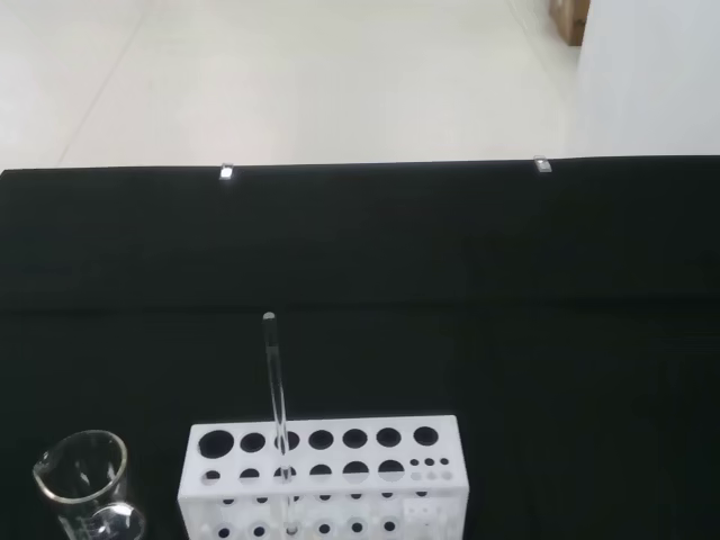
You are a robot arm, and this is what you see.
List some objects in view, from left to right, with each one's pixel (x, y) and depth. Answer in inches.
1. glass beaker: [83, 477], 22.9 in
2. white test tube rack: [379, 478], 21.5 in

